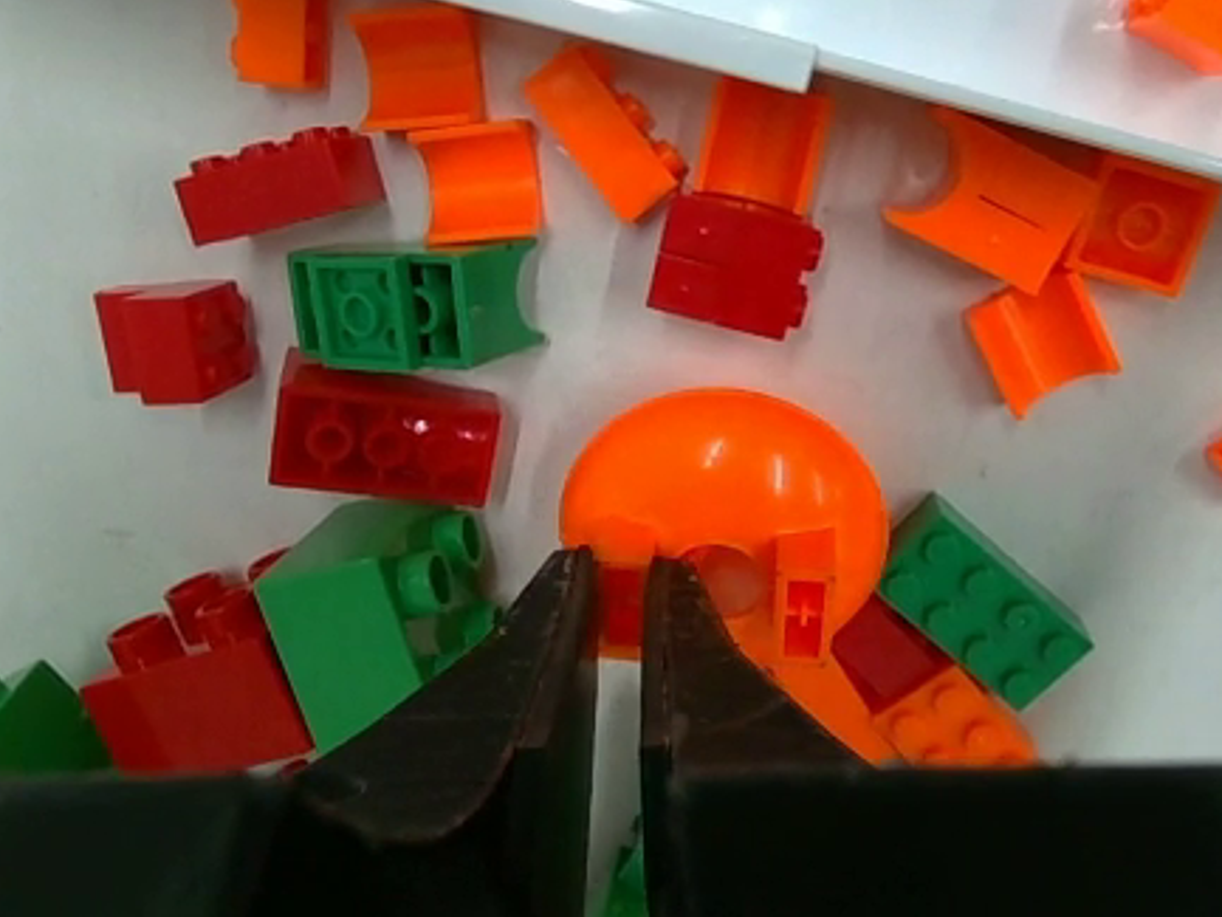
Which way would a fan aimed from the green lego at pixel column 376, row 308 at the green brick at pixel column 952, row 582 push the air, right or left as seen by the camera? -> right
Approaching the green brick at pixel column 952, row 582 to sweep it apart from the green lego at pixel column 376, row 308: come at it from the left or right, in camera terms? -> left
